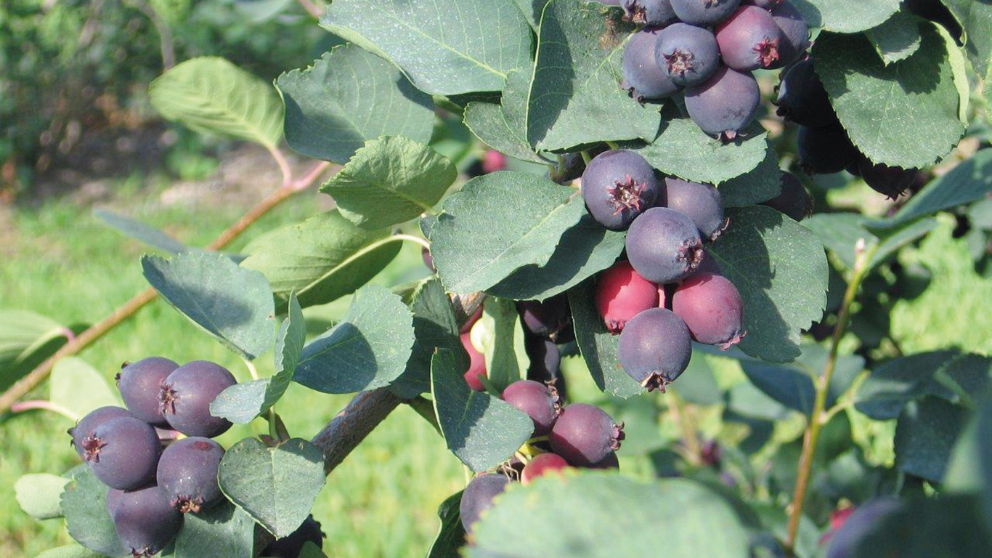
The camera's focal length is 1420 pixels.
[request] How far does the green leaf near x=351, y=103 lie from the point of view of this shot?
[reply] 265 mm from the camera.
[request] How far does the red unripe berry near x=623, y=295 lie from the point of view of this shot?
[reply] 235 mm from the camera.
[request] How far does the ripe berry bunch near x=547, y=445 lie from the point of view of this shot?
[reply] 259 mm from the camera.
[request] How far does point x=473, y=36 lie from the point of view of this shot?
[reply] 245 mm from the camera.
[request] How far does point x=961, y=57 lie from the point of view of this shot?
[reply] 248 mm from the camera.
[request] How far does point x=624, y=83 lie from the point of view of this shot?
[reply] 235 mm from the camera.
